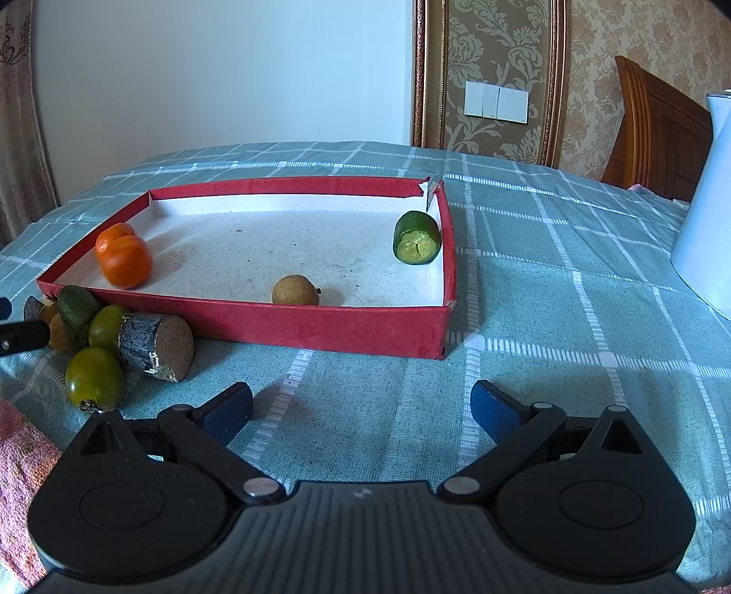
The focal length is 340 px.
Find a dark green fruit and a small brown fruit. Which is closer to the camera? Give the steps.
Dark green fruit: at (76, 307), depth ≈ 15.4 cm
Small brown fruit: at (295, 290), depth ≈ 18.2 cm
Depths: 15.4 < 18.2
Answer: dark green fruit
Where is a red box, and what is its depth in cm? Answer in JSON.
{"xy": [320, 327], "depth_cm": 16.4}
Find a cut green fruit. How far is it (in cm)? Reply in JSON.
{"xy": [417, 239], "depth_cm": 22.5}
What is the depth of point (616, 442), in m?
0.07
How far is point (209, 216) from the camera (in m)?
0.32
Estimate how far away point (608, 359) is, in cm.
16.9
